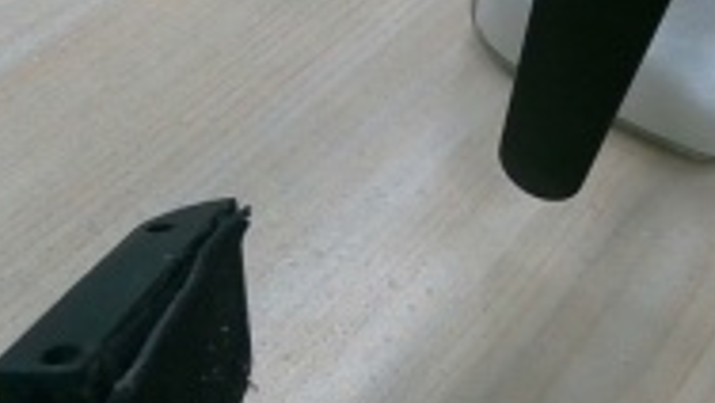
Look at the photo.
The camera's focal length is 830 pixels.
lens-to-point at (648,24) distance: 108 mm
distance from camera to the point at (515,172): 138 mm
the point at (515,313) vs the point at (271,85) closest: the point at (515,313)
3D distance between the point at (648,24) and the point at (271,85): 87 mm
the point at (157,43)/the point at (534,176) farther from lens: the point at (157,43)
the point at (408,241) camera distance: 154 mm
